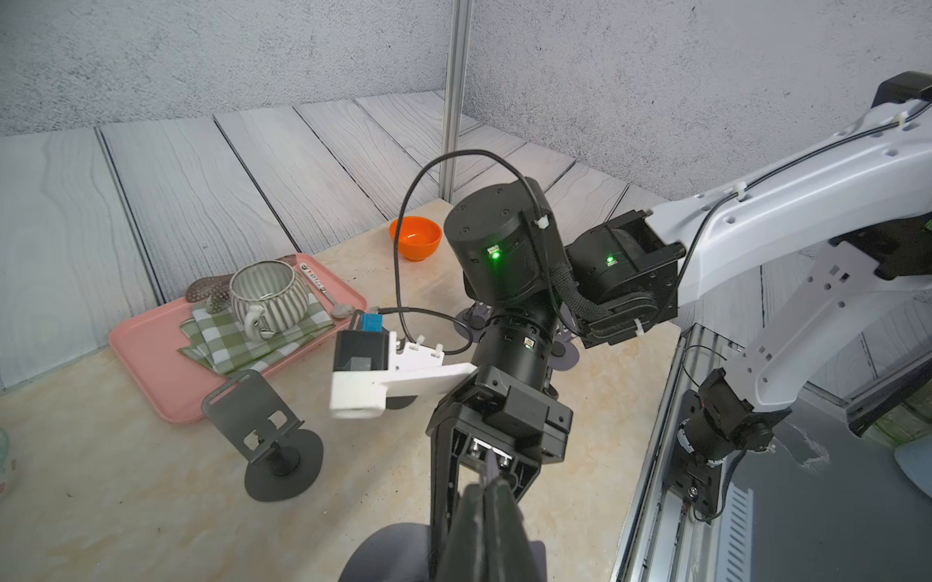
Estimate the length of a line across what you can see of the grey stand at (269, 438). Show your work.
Real size ≈ 14.8 cm
Edges: (234, 375), (299, 493)
Size in pixels = √((299 - 234)² + (493 - 375)²) = 135 px
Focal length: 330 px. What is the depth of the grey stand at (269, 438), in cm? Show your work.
Distance from the camera = focal length × real size / size in pixels = 330 × 14.8 / 135 = 36.2 cm
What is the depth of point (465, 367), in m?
0.203
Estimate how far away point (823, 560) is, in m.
0.427
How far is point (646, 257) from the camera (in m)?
0.217
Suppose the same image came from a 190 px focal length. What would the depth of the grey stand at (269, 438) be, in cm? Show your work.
Distance from the camera = focal length × real size / size in pixels = 190 × 14.8 / 135 = 20.8 cm
